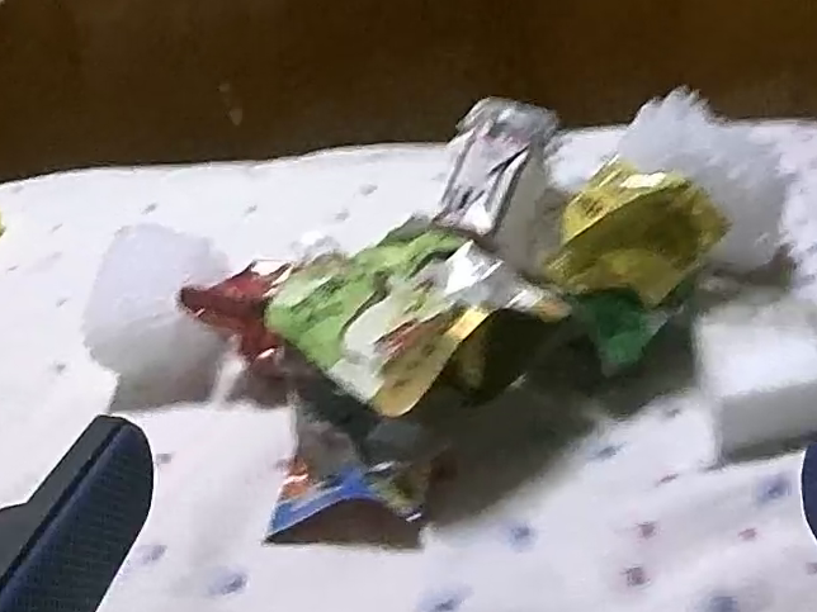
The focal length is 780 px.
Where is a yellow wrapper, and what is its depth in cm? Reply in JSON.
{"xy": [642, 235], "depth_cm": 30.4}
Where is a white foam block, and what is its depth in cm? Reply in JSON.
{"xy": [769, 366], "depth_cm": 27.0}
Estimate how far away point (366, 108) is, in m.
1.661
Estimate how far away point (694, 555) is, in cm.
23.3
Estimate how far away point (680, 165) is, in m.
0.322
